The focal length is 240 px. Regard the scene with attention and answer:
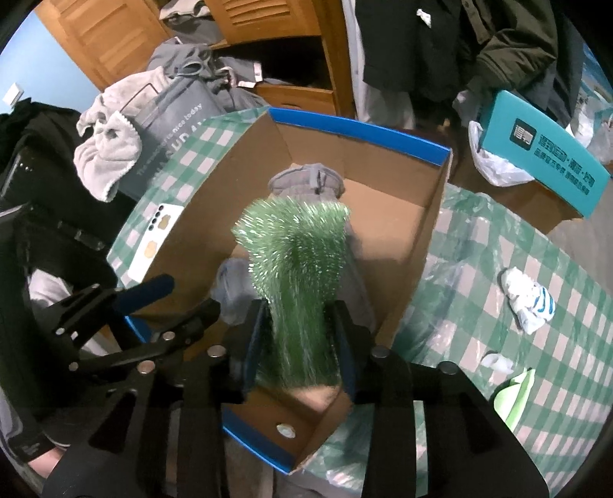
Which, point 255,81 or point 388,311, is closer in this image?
point 388,311

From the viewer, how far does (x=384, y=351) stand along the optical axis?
78mm

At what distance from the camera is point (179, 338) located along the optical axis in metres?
0.113

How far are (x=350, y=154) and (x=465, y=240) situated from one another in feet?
0.576

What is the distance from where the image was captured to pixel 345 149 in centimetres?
26.3

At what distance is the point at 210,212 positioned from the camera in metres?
0.266

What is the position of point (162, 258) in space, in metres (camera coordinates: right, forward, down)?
(-0.146, 0.228, 0.011)

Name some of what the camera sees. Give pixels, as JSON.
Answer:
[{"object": "white-and-blue sock", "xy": [529, 299]}]

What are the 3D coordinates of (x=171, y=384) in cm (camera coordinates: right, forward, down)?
(-4.5, 6.5, 4.9)

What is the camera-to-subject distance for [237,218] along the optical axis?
31.0 cm

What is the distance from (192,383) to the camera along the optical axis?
6.2cm

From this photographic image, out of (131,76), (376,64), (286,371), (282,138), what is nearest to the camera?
(286,371)

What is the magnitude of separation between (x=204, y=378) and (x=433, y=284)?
9.71 inches

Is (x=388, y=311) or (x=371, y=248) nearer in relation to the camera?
(x=388, y=311)

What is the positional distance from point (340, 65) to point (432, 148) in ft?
1.921

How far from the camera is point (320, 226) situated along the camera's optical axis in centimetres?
12.8

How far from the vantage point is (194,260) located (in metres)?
0.272

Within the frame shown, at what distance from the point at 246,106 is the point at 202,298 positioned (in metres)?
0.743
